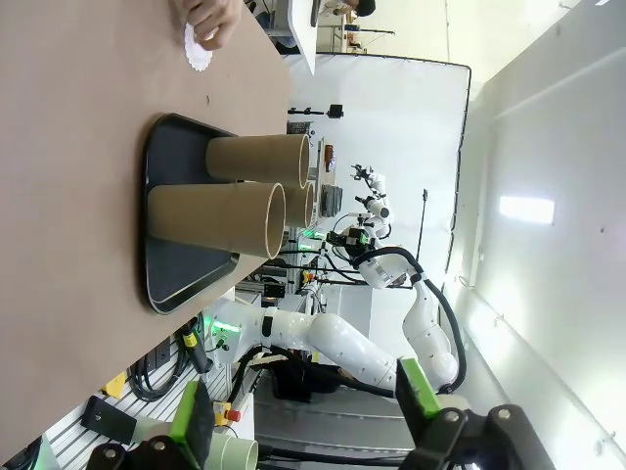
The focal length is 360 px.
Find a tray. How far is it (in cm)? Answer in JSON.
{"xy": [177, 269], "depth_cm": 48.6}
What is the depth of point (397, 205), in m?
3.55
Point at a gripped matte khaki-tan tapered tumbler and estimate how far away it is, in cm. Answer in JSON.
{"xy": [238, 217], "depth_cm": 36.4}
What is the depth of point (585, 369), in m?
1.55
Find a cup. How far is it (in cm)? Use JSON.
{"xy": [298, 200], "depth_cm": 60.3}
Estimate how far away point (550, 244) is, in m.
2.24
